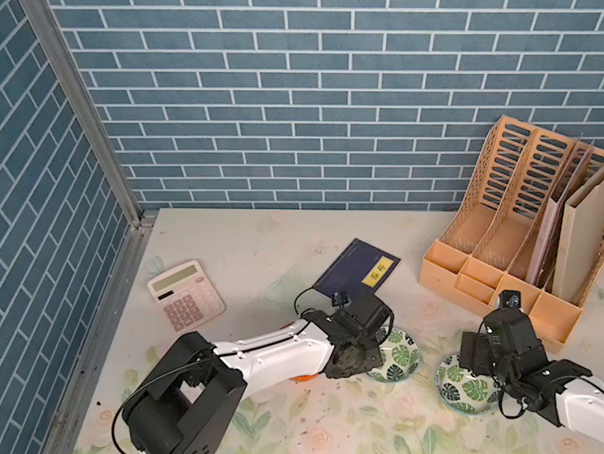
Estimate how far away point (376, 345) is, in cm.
83.6
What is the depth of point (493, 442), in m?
0.873
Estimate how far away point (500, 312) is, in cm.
73.3
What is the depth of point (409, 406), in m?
0.913
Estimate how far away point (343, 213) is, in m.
1.274
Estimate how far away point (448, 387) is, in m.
0.922
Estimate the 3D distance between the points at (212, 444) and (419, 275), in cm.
67.0
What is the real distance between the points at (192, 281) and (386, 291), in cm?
43.4
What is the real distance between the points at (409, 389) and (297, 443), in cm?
23.7
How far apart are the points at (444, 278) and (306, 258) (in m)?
0.328
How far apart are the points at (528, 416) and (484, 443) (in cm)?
10.6
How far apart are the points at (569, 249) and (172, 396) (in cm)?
72.4
